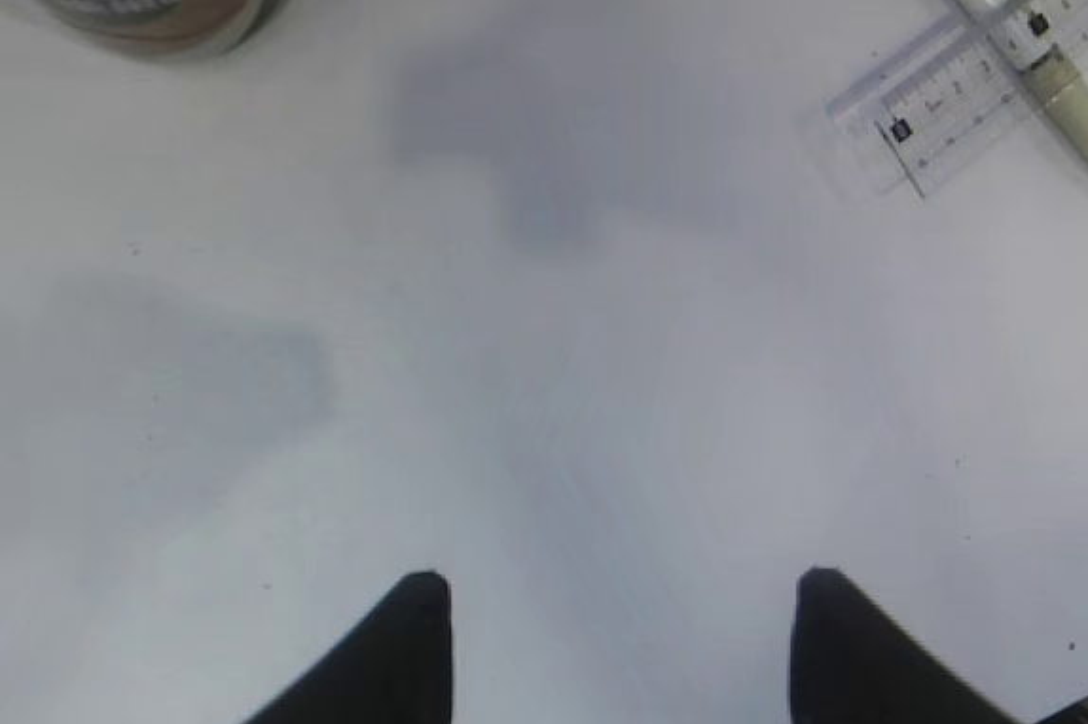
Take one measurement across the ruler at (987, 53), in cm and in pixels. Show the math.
True size ≈ 3.7 cm
Edge pixels: (956, 12), (1032, 113)
Size in the image = √((1032 - 956)² + (113 - 12)²) = 126 px
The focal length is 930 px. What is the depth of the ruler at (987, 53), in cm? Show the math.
Depth = focal length · true size / size in the image = 930 · 3.7 / 126 = 27.3 cm
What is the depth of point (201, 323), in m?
0.23
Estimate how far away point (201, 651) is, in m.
0.24
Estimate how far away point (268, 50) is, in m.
0.23
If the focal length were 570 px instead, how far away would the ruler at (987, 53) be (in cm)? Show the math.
Depth = focal length · true size / size in the image = 570 · 3.7 / 126 = 16.7 cm
